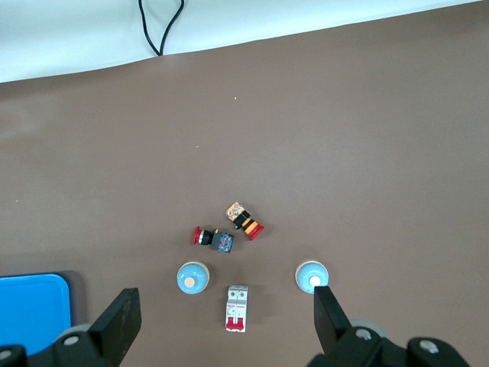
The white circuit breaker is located 16.5 in from the end effector's fingertips.
